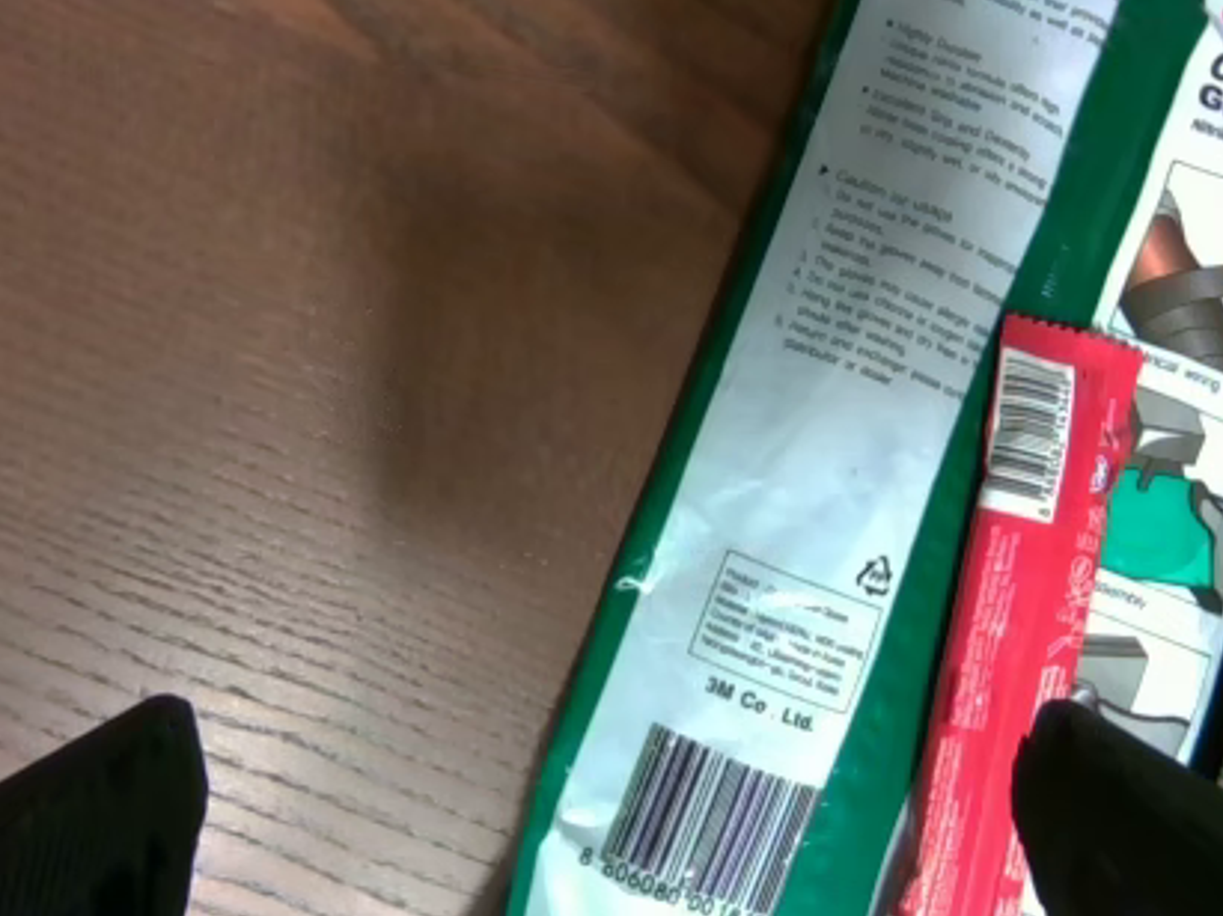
Confirm or deny: the white barcode label at 1034,382 is wider than 3cm. Reply YES or NO.
=> NO
At what distance from the camera does the white barcode label at 1034,382 appear? In cm, please. No need to be exact.
=> 19cm
What is the maximum extent of the white barcode label at 1034,382? In cm, please. No need to be exact.
=> 3cm
